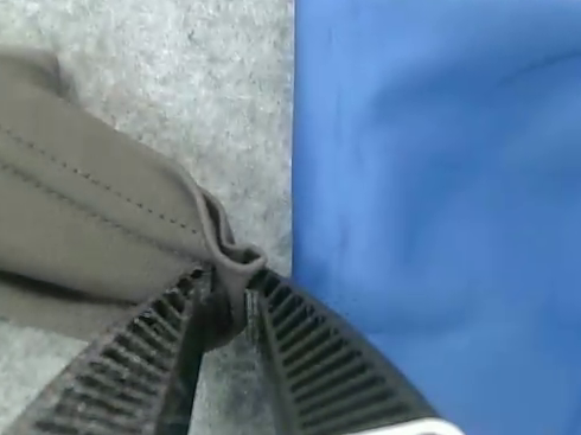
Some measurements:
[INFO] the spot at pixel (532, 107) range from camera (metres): 0.140
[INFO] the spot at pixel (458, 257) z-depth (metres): 0.126
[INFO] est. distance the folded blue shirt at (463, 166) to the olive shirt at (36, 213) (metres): 0.102
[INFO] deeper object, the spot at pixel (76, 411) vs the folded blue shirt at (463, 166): folded blue shirt at (463, 166)
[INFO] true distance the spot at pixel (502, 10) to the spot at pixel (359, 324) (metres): 0.086
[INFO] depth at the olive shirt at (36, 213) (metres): 0.123
